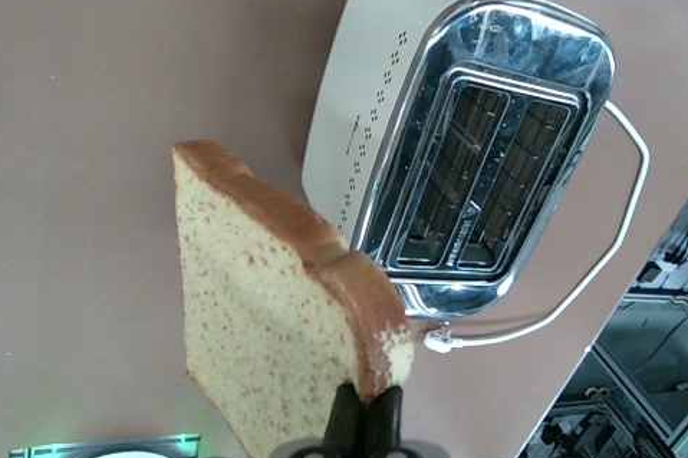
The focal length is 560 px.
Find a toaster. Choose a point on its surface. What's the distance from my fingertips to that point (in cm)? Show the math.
Where the fingertips would meet: pixel (372, 419), depth: about 16.4 cm
Toaster: pixel (444, 102), depth: about 34.3 cm
Ahead = object depth - fingertip depth = 34.3 - 16.4 = 17.9 cm
Right of the fingertips: about 3.3 cm
Down from the fingertips: about -13.0 cm
Total distance = sqrt(ahead^2 + right^2 + down^2) = sqrt(17.9^2 + 3.3^2 + (-13.0)^2) = 22.4 cm
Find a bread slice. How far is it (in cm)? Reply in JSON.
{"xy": [292, 313], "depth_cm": 16.0}
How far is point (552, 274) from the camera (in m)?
0.761
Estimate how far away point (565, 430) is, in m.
2.430
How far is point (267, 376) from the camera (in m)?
0.180
